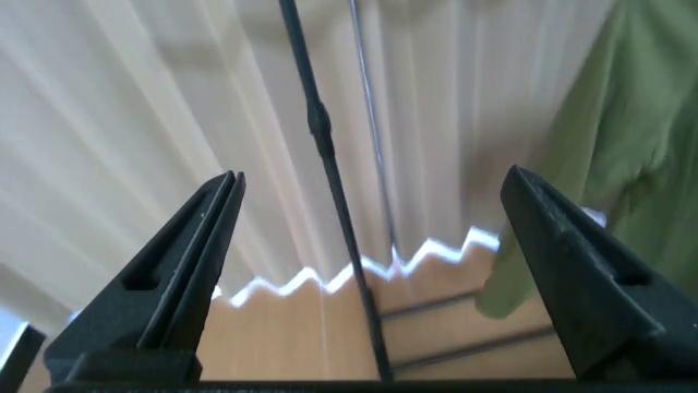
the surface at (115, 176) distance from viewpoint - 888 millimetres
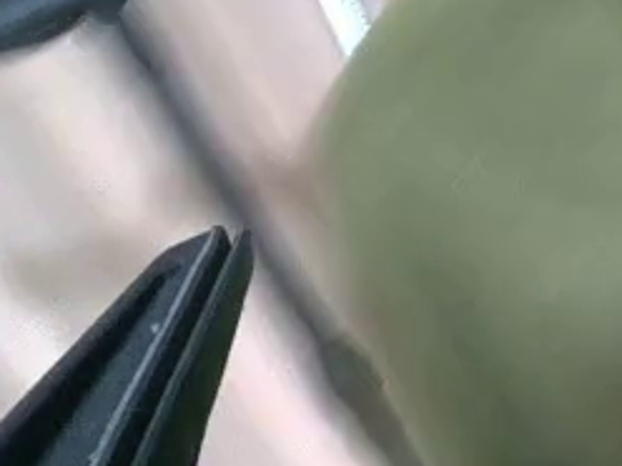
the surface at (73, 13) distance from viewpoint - 446 millimetres
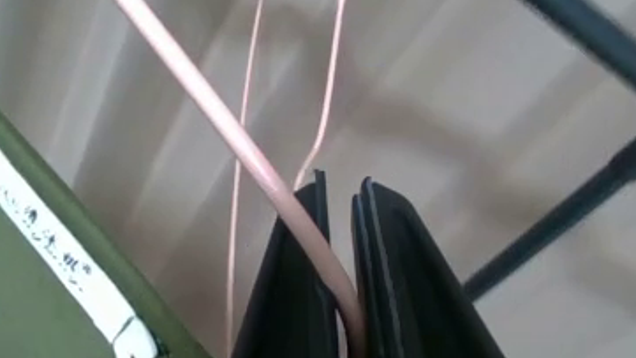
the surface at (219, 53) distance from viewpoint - 715 millimetres
